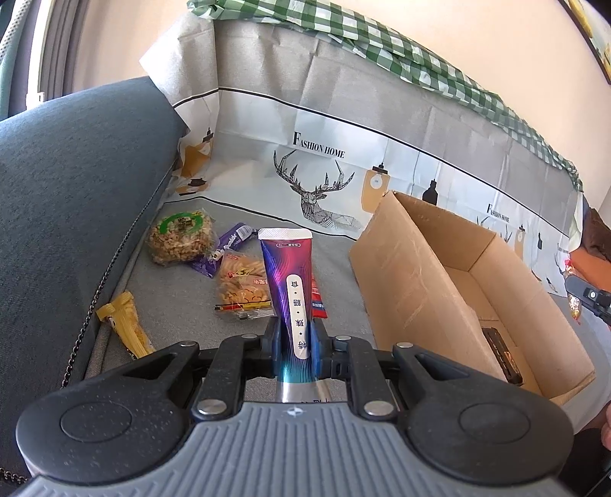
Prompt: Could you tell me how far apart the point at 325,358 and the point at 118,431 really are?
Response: Straight line: 76 millimeters.

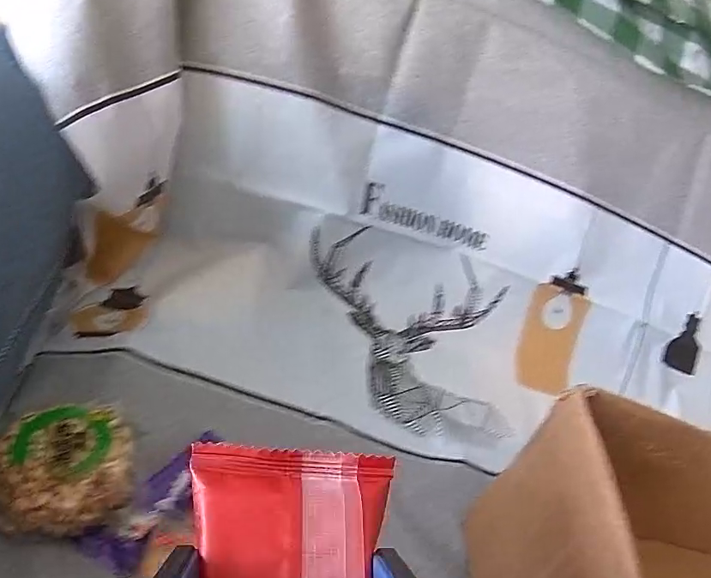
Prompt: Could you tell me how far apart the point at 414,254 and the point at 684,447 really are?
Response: Straight line: 293 millimeters.

